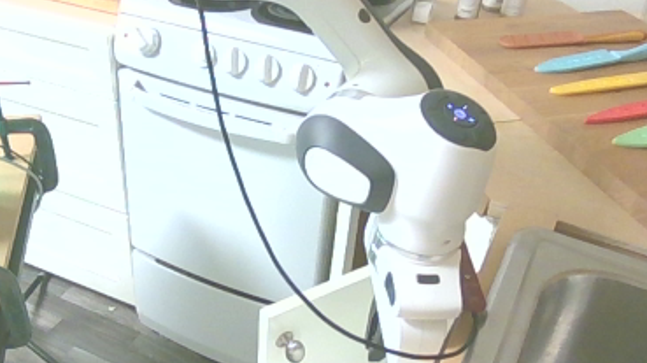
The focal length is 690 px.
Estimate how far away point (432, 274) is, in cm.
64.0
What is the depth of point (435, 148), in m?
0.56
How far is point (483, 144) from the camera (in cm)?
55.8
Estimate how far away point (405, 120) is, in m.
0.58
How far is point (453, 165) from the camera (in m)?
0.56
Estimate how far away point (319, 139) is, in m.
0.61
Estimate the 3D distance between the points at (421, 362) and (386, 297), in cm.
8.3
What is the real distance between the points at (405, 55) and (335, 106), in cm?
11.6
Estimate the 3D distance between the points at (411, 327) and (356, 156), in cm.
16.9
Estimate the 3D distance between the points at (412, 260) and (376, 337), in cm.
16.1
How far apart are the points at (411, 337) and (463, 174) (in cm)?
16.4
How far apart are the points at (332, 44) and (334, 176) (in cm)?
15.5
